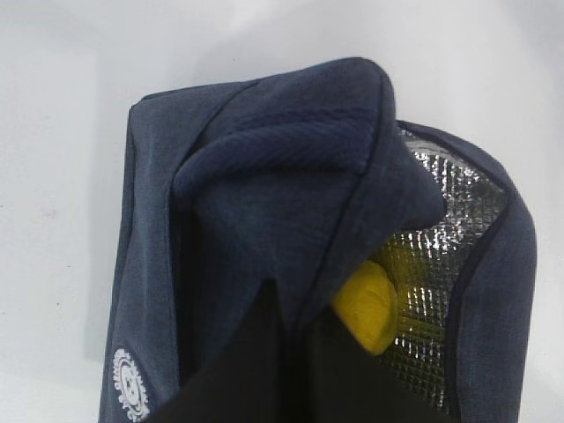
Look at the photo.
<question>Guess how far the point at (272, 24) is from the lens. (Unit: centimeters) Just the number.</question>
<answer>27.4</answer>
<question>Which one is deeper in the image, the point at (77, 252) or the point at (562, 24)?</question>
<answer>point at (562, 24)</answer>
<question>Estimate depth: the point at (14, 288). (Unit: centimeters) Just the number.</question>
<answer>21.4</answer>
